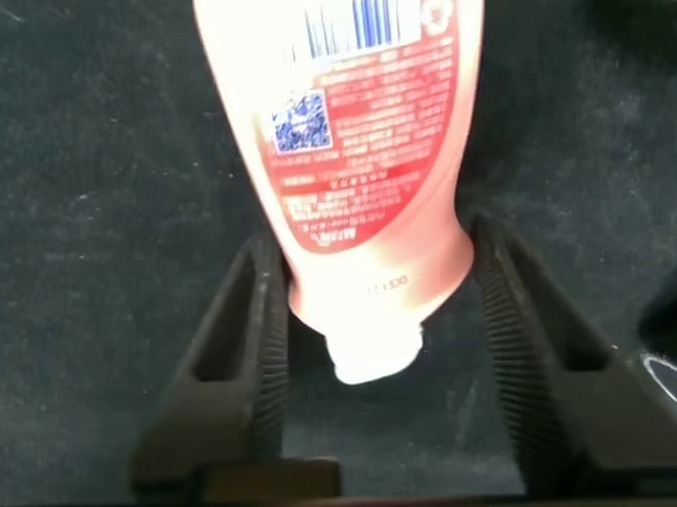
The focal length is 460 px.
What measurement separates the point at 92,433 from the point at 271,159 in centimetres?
12.7

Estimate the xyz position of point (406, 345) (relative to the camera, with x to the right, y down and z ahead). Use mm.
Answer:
(17, 23, 113)

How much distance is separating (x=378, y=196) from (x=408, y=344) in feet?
0.144

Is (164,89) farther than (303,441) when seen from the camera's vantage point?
No

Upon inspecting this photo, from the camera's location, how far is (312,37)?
0.234 ft

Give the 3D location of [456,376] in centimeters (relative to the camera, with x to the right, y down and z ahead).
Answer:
(4.3, 4.5, 16.6)

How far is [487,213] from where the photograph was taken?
0.132m

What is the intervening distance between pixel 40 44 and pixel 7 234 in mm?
49

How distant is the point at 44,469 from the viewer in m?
0.160

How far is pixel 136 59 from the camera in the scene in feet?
0.325

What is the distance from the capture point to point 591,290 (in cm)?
15.5

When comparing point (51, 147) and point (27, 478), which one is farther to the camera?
point (27, 478)

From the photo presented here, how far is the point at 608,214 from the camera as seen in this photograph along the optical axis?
139 mm

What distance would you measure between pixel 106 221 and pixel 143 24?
1.93 inches

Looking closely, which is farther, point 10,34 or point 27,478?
point 27,478

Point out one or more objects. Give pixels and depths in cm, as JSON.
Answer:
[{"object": "pink tube", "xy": [356, 155], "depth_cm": 8.1}]

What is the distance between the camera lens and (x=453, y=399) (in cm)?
17.2

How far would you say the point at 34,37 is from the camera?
0.309 ft
